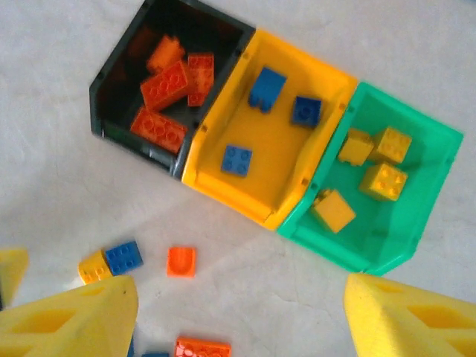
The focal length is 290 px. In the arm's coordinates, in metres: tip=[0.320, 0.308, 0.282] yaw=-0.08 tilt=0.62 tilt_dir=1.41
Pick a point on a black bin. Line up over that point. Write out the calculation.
Black bin: at (112, 97)
Where the gripper would land: (227, 243)
Offset right in the picture ~ -0.128 m
Offset up in the picture ~ 0.165 m
Picture right, in the arm's axes = (cos(yaw), sin(yaw)) = (cos(-0.08), sin(-0.08)) = (0.997, -0.080)
Picture up, in the arm's axes = (-sin(yaw), cos(yaw)) = (0.080, 0.997)
Move = offset right * picture right + offset up * picture up = -0.128 * (0.997, -0.080) + 0.165 * (0.080, 0.997) = (-0.114, 0.175) m
Goal = tip + move = (0.320, 0.308) + (-0.114, 0.175) = (0.206, 0.483) m
Distance to move = sqrt((-0.114)**2 + 0.175**2) = 0.209 m
Lined up before the move (within 0.02 m)? 0.209 >= 0.02, so no
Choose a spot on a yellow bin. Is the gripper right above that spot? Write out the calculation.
Yellow bin: at (275, 159)
Where the gripper would land: (227, 243)
Offset right in the picture ~ 0.061 m
Offset up in the picture ~ 0.101 m
Picture right, in the arm's axes = (cos(yaw), sin(yaw)) = (cos(-0.08), sin(-0.08)) = (0.997, -0.080)
Picture up, in the arm's axes = (-sin(yaw), cos(yaw)) = (0.080, 0.997)
Move = offset right * picture right + offset up * picture up = 0.061 * (0.997, -0.080) + 0.101 * (0.080, 0.997) = (0.069, 0.096) m
Goal = tip + move = (0.320, 0.308) + (0.069, 0.096) = (0.389, 0.404) m
Distance to move = sqrt(0.069**2 + 0.096**2) = 0.118 m
Lined up (within 0.02 m)? 0.118 >= 0.02, so no
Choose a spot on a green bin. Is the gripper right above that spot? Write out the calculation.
Green bin: at (405, 224)
Where the gripper would land: (227, 243)
Offset right in the picture ~ 0.182 m
Offset up in the picture ~ 0.019 m
Picture right, in the arm's axes = (cos(yaw), sin(yaw)) = (cos(-0.08), sin(-0.08)) = (0.997, -0.080)
Picture up, in the arm's axes = (-sin(yaw), cos(yaw)) = (0.080, 0.997)
Move = offset right * picture right + offset up * picture up = 0.182 * (0.997, -0.080) + 0.019 * (0.080, 0.997) = (0.183, 0.004) m
Goal = tip + move = (0.320, 0.308) + (0.183, 0.004) = (0.503, 0.312) m
Distance to move = sqrt(0.183**2 + 0.004**2) = 0.183 m
Lined up (within 0.02 m)? 0.183 >= 0.02, so no
